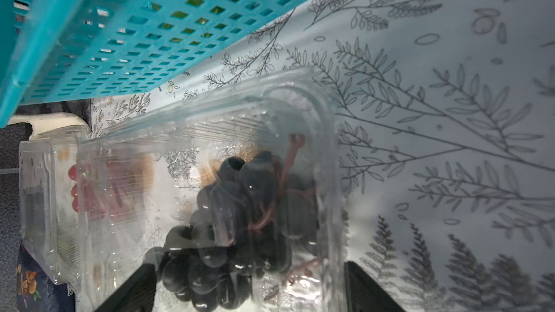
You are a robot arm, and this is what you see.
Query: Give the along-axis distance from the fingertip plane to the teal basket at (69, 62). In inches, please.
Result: 2.2
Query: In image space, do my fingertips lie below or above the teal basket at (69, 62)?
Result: Below.
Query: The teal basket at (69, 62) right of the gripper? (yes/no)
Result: No.
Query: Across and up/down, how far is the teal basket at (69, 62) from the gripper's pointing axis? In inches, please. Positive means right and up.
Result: [-3.6, 2.9]
